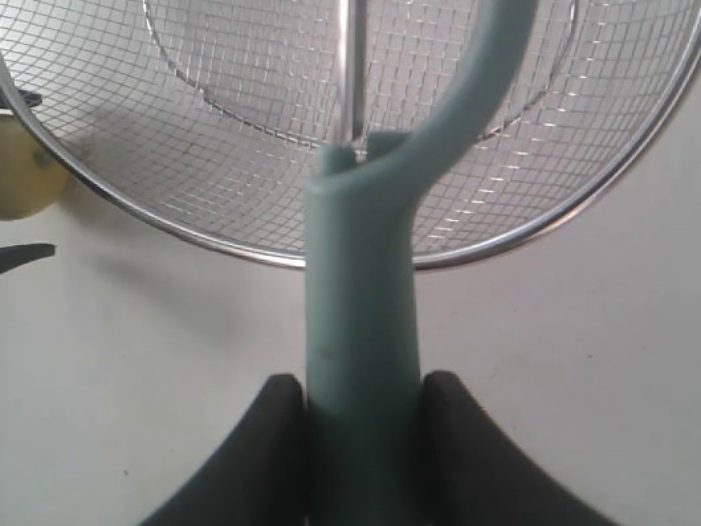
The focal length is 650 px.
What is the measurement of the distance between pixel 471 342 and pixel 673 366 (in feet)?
0.249

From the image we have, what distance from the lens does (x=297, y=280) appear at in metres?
0.313

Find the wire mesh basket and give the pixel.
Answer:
(261,257)

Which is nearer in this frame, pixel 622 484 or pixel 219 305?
pixel 622 484

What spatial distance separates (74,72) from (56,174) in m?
0.056

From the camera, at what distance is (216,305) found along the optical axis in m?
0.339

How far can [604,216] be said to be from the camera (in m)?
0.246

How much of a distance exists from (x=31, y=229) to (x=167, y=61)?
14.7cm

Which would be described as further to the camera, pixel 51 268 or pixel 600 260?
pixel 51 268

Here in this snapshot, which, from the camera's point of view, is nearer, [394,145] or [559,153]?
[394,145]

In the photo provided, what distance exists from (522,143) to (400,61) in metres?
0.063

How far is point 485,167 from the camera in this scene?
0.263 m

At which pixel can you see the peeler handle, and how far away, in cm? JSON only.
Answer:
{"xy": [359, 361], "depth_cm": 10.3}

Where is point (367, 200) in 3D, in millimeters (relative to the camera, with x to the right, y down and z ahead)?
(3, -10, 100)

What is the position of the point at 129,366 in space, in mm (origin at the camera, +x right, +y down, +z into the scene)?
(-126, 59, 374)

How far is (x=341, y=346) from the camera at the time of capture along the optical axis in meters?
0.103

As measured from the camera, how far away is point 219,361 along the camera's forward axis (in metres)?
0.342

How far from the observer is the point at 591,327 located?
0.253m

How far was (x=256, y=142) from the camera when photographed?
31.2cm
